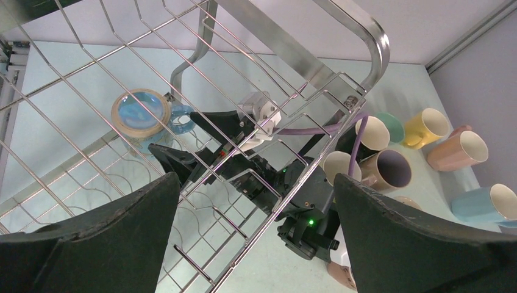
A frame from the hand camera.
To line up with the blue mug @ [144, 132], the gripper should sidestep left.
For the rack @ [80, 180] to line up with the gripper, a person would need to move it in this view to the right.
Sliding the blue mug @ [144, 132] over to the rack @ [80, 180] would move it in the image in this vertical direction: down.
